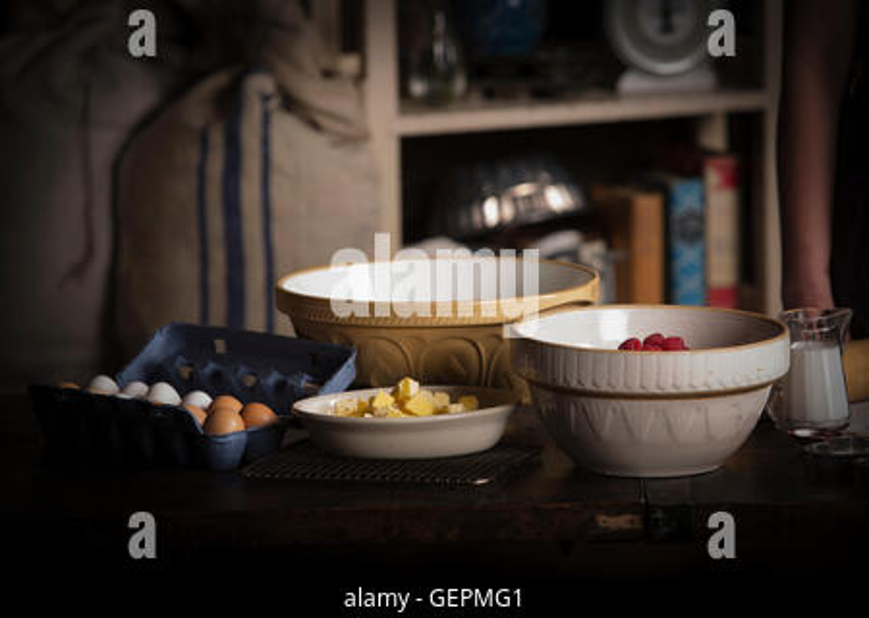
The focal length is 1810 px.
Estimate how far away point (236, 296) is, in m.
2.769
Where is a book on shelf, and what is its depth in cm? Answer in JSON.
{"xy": [723, 228], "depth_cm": 297.7}
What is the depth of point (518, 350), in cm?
150.8
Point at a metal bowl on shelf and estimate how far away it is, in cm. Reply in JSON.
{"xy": [504, 197], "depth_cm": 284.9}
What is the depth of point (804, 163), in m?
2.088
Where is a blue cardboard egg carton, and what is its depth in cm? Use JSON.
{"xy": [188, 373], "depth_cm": 168.6}
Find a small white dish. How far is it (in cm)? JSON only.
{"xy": [408, 427], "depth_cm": 150.0}
